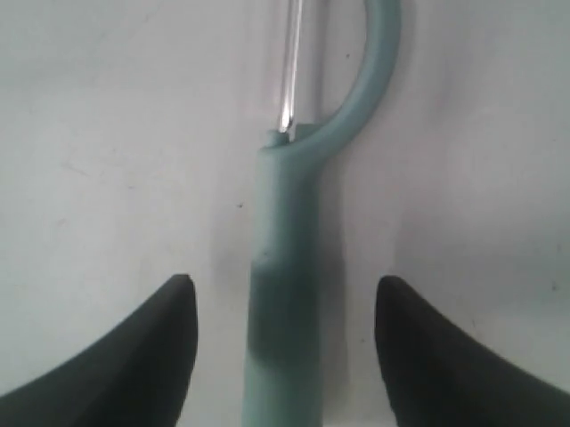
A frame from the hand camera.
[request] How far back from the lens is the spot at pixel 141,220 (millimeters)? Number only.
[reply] 130
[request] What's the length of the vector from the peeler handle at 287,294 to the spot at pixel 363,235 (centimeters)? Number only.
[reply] 2.9
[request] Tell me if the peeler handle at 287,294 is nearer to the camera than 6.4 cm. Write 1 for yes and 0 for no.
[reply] 0
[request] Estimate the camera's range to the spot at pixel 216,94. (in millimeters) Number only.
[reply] 121
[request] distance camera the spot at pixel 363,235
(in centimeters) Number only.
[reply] 12.8
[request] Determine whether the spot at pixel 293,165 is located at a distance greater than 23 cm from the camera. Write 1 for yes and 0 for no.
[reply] 0
